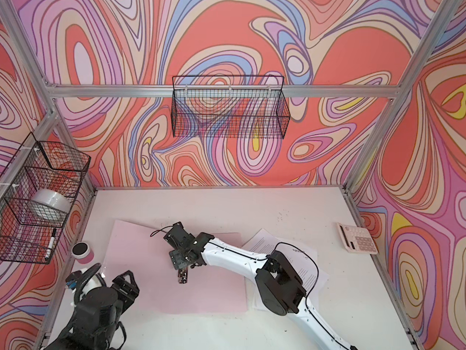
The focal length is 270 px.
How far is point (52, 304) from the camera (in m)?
0.932
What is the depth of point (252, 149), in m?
1.144
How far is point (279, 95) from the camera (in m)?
0.921
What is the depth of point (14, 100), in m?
0.786
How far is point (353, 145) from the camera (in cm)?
112.9
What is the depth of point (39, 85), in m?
0.880
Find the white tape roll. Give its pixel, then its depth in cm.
(50, 199), 73.4 cm
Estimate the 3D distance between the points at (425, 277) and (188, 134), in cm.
94.6
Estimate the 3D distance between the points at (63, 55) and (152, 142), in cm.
39.8
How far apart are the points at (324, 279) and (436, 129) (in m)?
0.569
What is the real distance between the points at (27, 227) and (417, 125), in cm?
123.5
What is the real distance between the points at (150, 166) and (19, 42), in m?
0.582
